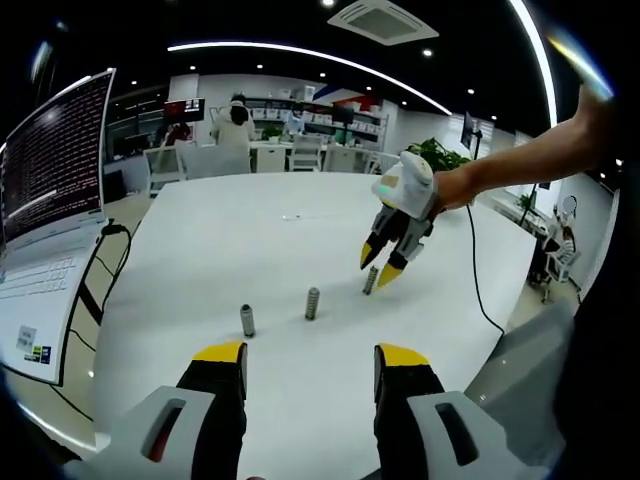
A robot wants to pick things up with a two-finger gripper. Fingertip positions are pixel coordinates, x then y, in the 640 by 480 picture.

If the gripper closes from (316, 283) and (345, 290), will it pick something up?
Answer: No

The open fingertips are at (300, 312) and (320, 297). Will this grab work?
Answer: Yes

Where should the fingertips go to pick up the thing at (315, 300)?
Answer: [[300, 301], [324, 310]]

